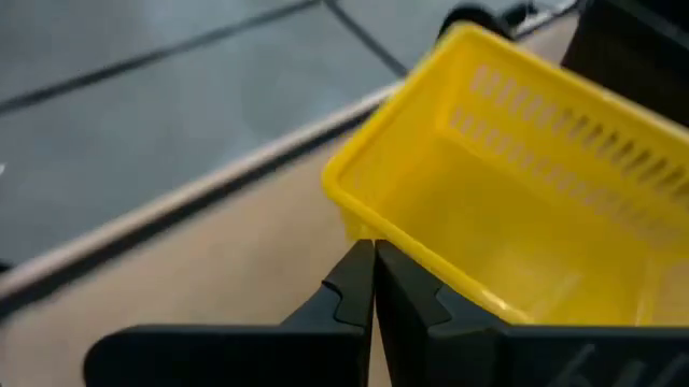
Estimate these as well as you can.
In camera coordinates, the spot at pixel column 333, row 142 has a depth of 35 cm.
The distance between the lens and the spot at pixel column 337, row 92 is 152 cm.
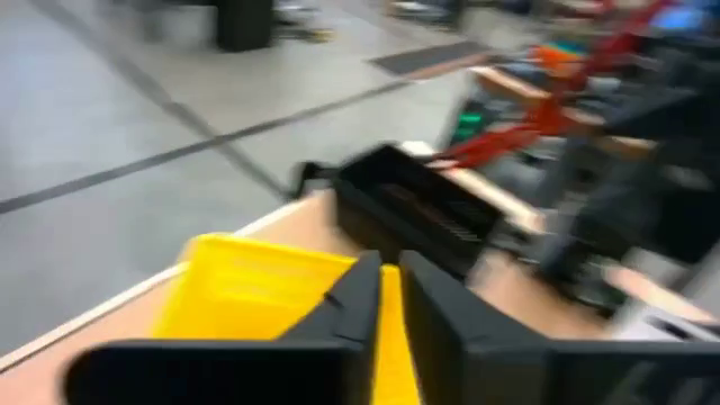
In camera coordinates, the spot at pixel column 218, row 156 has a depth of 194 cm.
The distance between the lens and the spot at pixel column 147, row 61 is 250 cm.
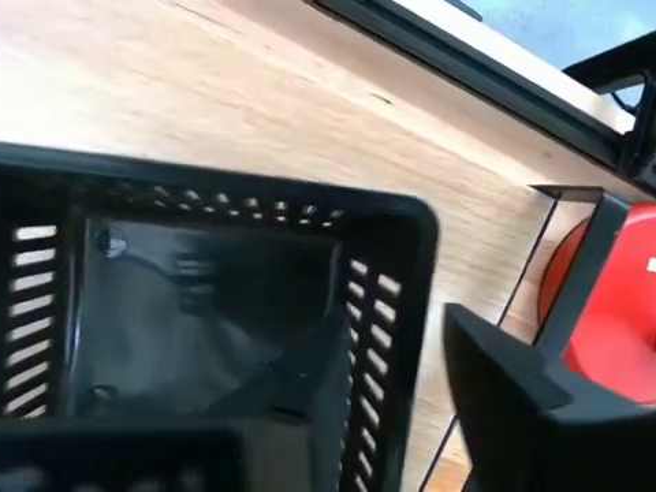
In camera coordinates, the spot at pixel column 110, row 52 has a depth of 26 cm.
The distance between the lens and the spot at pixel column 485, row 118 is 28 cm.
